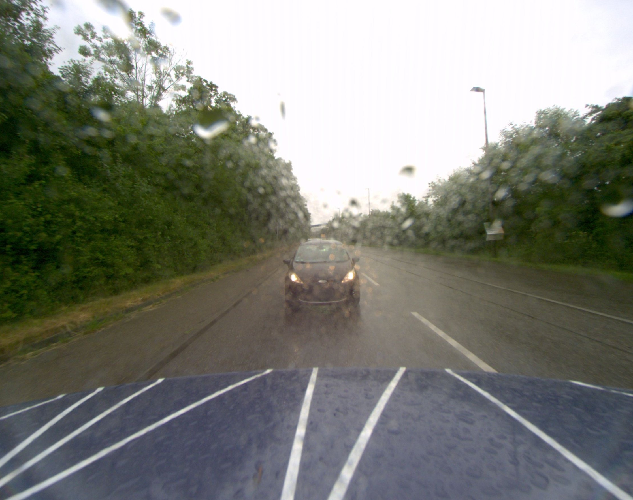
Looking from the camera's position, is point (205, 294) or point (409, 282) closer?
point (205, 294)

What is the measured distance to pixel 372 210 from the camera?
2158 inches

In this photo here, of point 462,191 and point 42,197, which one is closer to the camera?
point 42,197

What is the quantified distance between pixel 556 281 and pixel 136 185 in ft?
48.1

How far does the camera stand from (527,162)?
11.3 meters

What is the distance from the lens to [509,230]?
16034 millimetres

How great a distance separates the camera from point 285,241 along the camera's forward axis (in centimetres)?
3935

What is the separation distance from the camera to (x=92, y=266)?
6209 millimetres

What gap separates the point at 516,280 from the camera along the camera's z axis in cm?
904

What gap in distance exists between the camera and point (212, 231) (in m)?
13.0

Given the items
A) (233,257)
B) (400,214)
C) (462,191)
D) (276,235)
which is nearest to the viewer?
(233,257)

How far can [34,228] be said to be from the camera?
4815 millimetres

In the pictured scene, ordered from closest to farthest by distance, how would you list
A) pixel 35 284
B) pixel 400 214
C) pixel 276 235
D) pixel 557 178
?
pixel 35 284 → pixel 557 178 → pixel 400 214 → pixel 276 235

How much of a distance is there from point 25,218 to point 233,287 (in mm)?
5263

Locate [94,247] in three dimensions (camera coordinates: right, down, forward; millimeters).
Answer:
(-5386, -62, 6249)

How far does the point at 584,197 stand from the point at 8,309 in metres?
21.1

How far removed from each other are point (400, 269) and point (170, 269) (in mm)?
9965

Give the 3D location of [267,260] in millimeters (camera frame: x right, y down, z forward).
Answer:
(-3747, 797, 19893)

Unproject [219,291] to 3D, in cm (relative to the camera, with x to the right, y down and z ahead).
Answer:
(-316, 134, 847)

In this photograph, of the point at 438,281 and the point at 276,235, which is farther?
the point at 276,235

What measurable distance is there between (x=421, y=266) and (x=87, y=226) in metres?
13.2

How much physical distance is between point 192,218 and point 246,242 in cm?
692

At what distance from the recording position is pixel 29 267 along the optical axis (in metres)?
4.90
